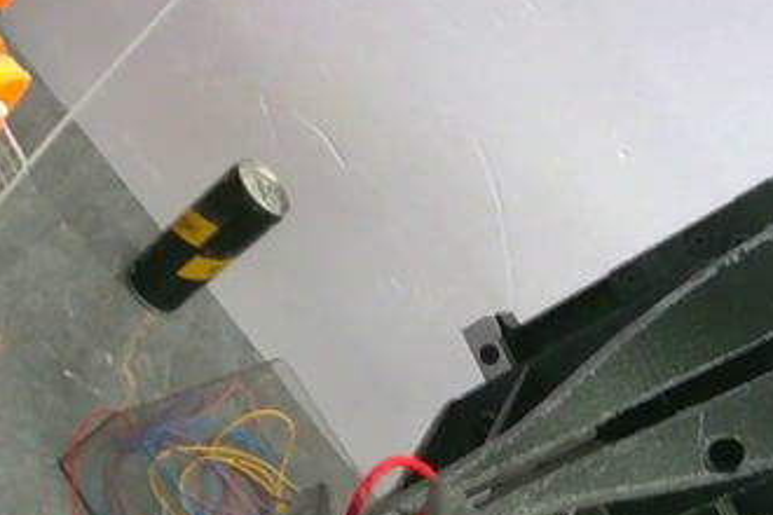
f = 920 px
<question>Does the black can seen at column 244, row 204 fit in 5 in of space side to side? Write 1 for yes and 0 for no.</question>
<answer>1</answer>
<question>How long do you think the black can seen at column 244, row 204 is?</question>
<answer>Approx. 6.1 in</answer>
